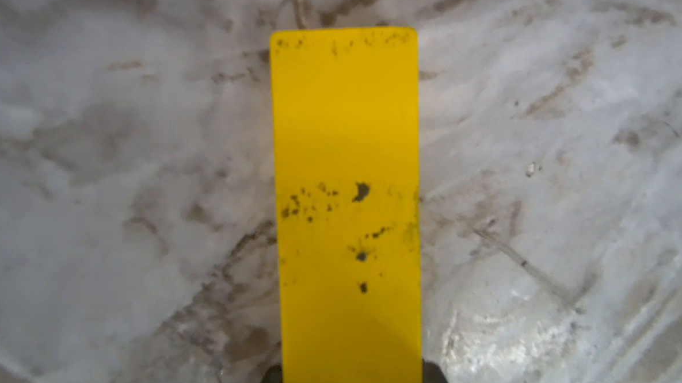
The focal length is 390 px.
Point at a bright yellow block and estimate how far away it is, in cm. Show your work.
Pixel: (344, 74)
Opposite edges: (279, 257), (419, 251)
Apparent size = sqrt((419 - 279)^2 + (257 - 251)^2) = 140 px
Actual size: about 2.9 cm
Distance from the camera = focal length * actual size / apparent size = 390 * 2.9 / 140 = 8.1 cm
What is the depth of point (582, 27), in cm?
9.5
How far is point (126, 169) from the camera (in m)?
0.091
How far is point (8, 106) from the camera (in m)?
0.088
